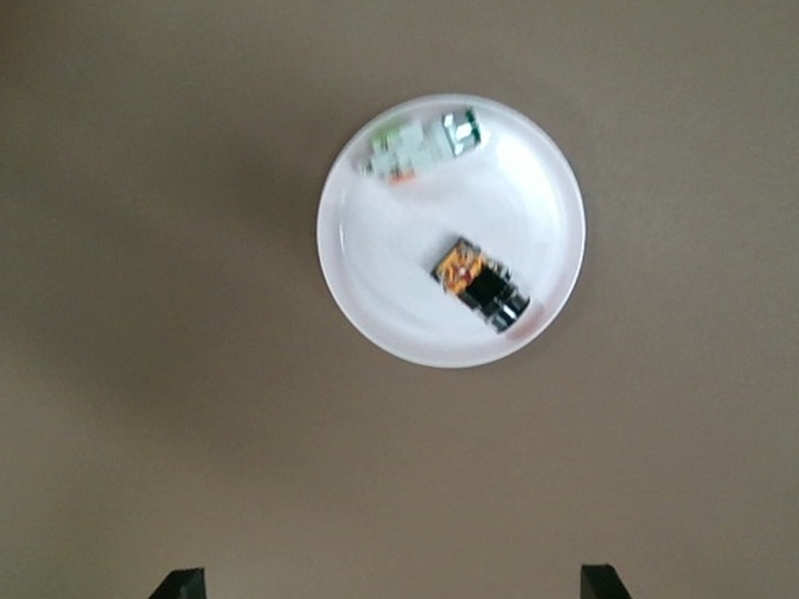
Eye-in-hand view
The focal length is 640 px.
The estimated width of the pink plate is 187mm.
The distance separating the small white-and-green component located at (427, 145) and the orange switch located at (481, 283) is roughly 97mm.
Of the pink plate and the small white-and-green component, the one with the larger depth is the pink plate.
